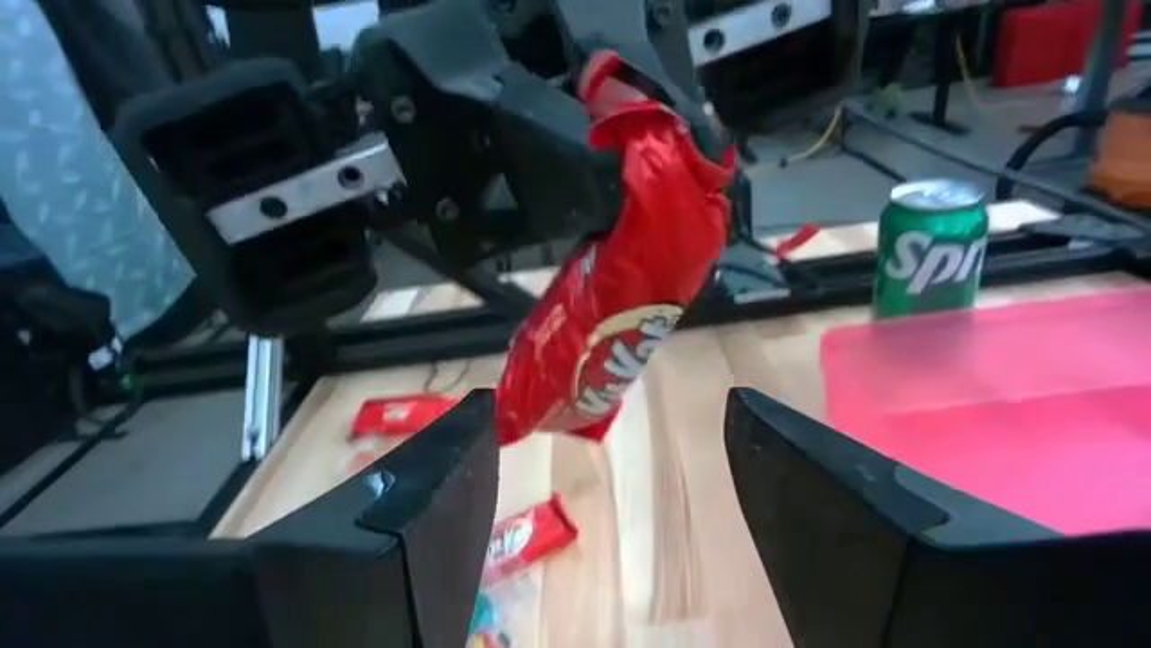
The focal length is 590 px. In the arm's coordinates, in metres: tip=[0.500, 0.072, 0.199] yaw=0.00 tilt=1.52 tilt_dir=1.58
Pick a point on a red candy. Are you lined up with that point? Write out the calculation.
Red candy: pixel (621, 278)
Going straight down, the gripper lands at: (630, 419)
Offset right in the picture ~ 0.002 m
Offset up in the picture ~ -0.006 m, ignoring height (the point only appears above the landing spot because of the viewpoint)
Picture right, in the arm's axes = (cos(yaw), sin(yaw)) = (cos(0.00), sin(0.00)) = (1.000, 0.000)
Picture up, in the arm's axes = (-sin(yaw), cos(yaw)) = (0.000, 1.000)
Move = offset right * picture right + offset up * picture up = 0.002 * (1.000, 0.000) + (-0.006) * (0.000, 1.000) = (0.002, -0.006) m
Goal = tip + move = (0.500, 0.072) + (0.002, -0.006) = (0.502, 0.066) m
Distance to move = sqrt(0.002**2 + (-0.006)**2) = 0.006 m
Lined up (within 0.02 m)? 0.006 < 0.02, so yes
